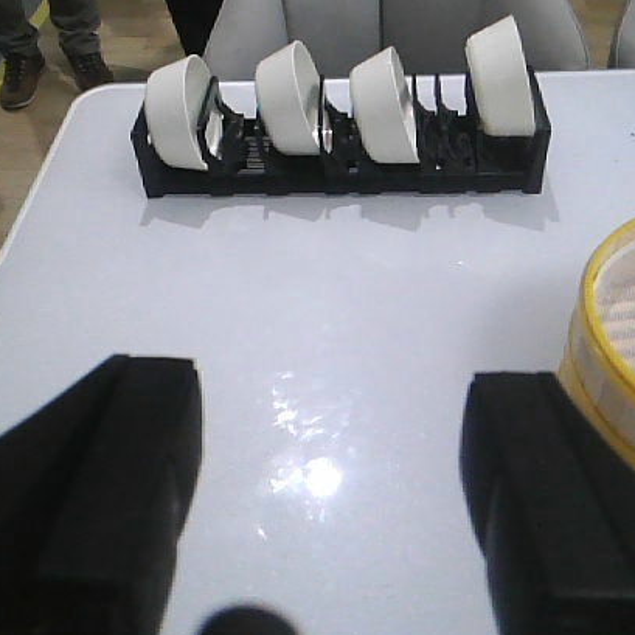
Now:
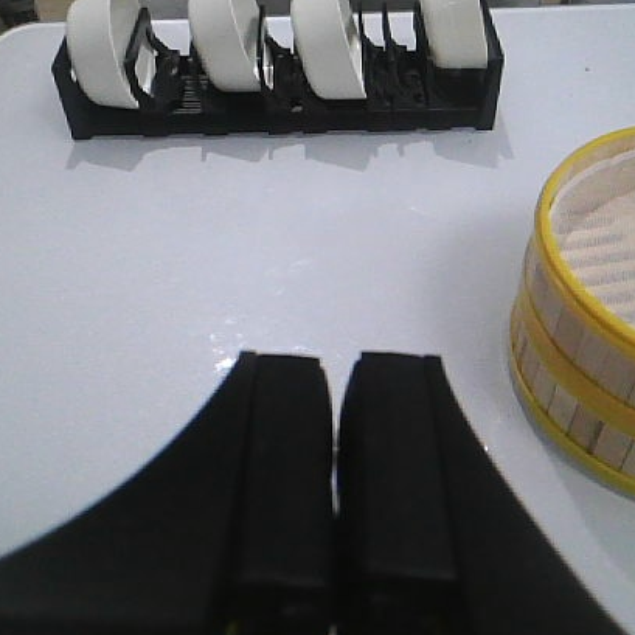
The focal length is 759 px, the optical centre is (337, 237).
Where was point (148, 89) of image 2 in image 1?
[215, 151]
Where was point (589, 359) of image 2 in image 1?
[630, 429]
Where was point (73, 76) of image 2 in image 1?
[149, 141]
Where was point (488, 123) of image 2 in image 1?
[535, 187]
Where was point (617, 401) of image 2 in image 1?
out of view
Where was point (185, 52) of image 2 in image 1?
[250, 115]
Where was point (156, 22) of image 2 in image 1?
[223, 85]
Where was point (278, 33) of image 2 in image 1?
[336, 97]
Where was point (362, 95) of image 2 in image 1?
[415, 160]
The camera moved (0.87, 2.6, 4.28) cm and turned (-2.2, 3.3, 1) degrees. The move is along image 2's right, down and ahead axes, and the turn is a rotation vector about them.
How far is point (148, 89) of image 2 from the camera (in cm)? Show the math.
Same point in image 1: (215, 151)
Lens distortion: small
With the camera's turn undone = (215, 151) rotated by (2.2, -3.3, -1) degrees = (167, 123)
Disparity in y = 123 − 89 = 34 px
Pixels from centre = 123 − 237 = -114 px
Depth = (focal length × move down − pixels from centre × move ahead) / disparity = (759 × 2.6 − (-114) × 4.28) / 34 = (1973.4 − (-487.92)) / 34 = 2461.32 / 34 = 72.4 cm
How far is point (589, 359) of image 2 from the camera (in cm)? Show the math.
Same point in image 1: (630, 429)
Lens distortion: small
With the camera's turn undone = (630, 429) rotated by (2.2, -3.3, -1) degrees = (581, 390)
Disparity in y = 390 − 359 = 31 px
Pixels from centre = 390 − 237 = 153 px
Depth = (focal length × move down − pixels from centre × move ahead) / disparity = (759 × 2.6 − 153 × 4.28) / 31 = (1973.4 − 654.84) / 31 = 1318.56 / 31 = 42.5 cm
